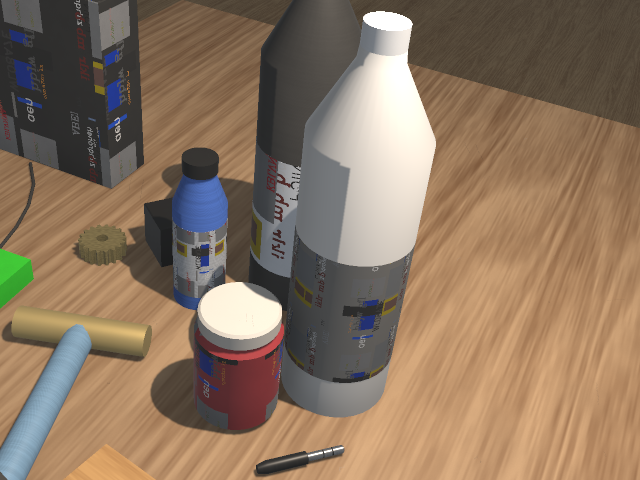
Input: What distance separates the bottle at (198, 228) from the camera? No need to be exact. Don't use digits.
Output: sixty-six centimetres
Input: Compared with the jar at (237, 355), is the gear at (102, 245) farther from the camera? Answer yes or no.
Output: yes
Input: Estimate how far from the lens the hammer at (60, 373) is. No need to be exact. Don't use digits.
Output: sixty-one centimetres
